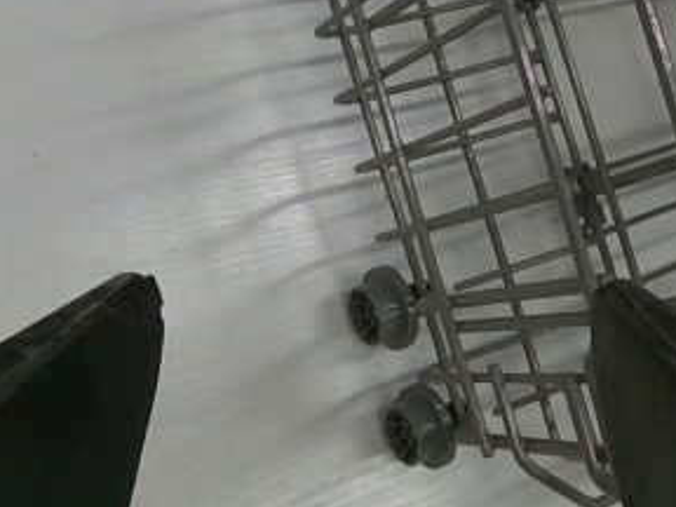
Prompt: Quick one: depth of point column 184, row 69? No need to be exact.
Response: 0.38 m.

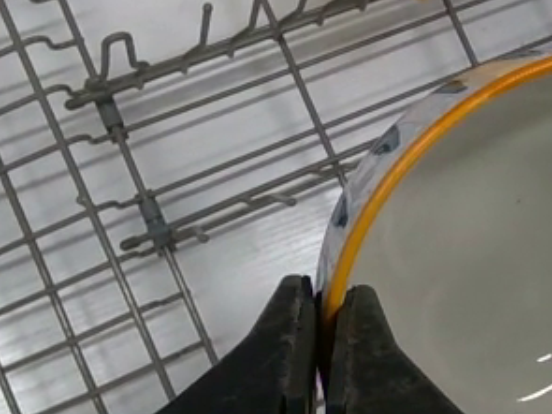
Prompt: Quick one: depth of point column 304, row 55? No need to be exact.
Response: 0.46 m.

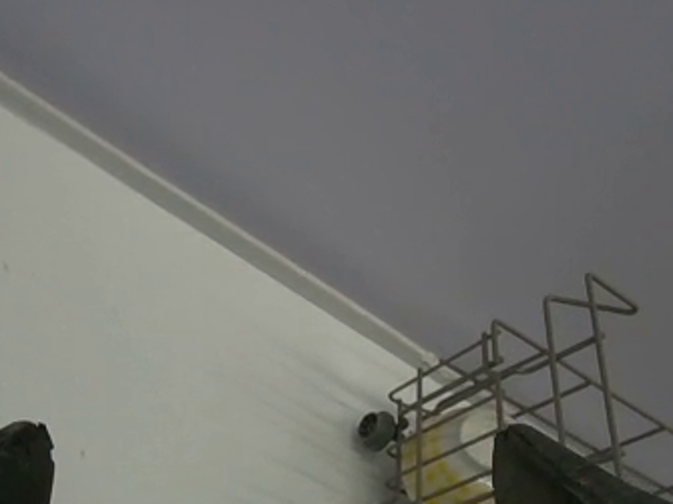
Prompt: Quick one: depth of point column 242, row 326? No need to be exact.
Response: 0.66 m.

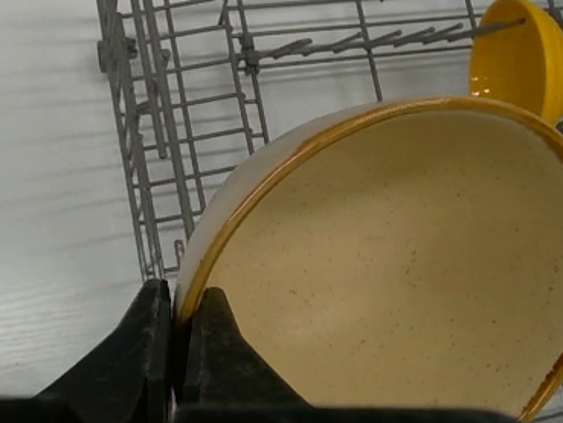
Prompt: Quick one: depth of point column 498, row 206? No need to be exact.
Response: 0.17 m.

